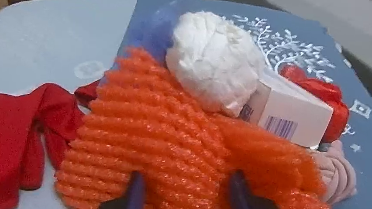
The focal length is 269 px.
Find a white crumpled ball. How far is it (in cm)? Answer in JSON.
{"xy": [218, 64], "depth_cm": 11.8}
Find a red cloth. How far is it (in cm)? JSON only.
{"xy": [12, 143], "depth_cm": 14.3}
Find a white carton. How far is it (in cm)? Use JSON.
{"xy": [292, 112], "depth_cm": 13.7}
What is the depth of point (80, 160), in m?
0.132
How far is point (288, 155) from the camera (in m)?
0.104
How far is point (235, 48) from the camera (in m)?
0.123
